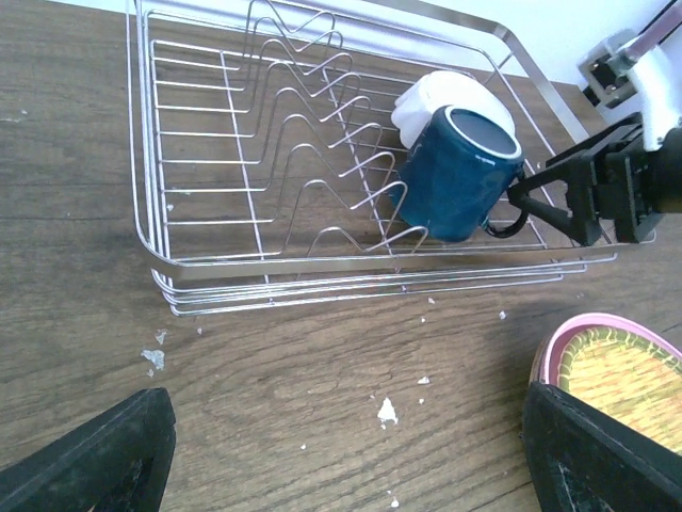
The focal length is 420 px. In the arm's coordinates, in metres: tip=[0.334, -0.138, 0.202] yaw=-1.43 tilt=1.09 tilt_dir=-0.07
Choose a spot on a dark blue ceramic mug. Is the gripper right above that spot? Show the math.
Dark blue ceramic mug: pixel (463, 162)
Going straight down, the gripper lands at: (231, 498)
Offset right in the picture ≈ 0.125 m
Offset up in the picture ≈ 0.216 m
Picture right, in the arm's axes = (cos(yaw), sin(yaw)) = (cos(-1.43), sin(-1.43)) = (0.140, -0.990)
Picture up, in the arm's axes = (-sin(yaw), cos(yaw)) = (0.990, 0.140)
Move = offset right × picture right + offset up × picture up = 0.125 × (0.140, -0.990) + 0.216 × (0.990, 0.140) = (0.231, -0.094) m
Target = tip + move = (0.334, -0.138) + (0.231, -0.094) = (0.565, -0.232) m
Length of the move = √(0.231² + (-0.094)²) = 0.249 m
Lined up (within 0.02 m)? 0.249 ≥ 0.02, so no
